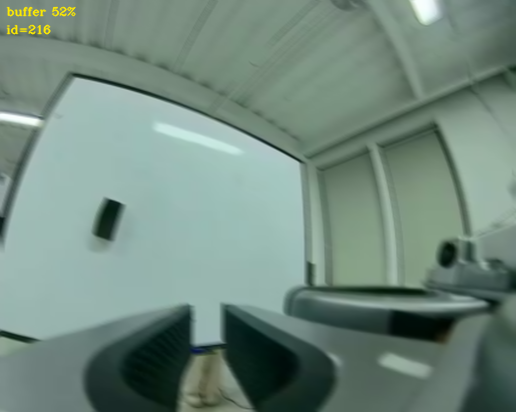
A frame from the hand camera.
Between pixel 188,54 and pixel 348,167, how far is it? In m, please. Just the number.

2.204

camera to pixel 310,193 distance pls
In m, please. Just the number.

2.501

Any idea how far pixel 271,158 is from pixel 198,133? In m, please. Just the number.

0.360

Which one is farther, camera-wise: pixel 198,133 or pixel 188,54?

pixel 188,54

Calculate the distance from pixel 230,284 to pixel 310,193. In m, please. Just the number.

2.136

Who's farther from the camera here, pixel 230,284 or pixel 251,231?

pixel 251,231

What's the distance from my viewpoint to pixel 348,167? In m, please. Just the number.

2.375

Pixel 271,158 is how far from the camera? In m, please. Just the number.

0.854

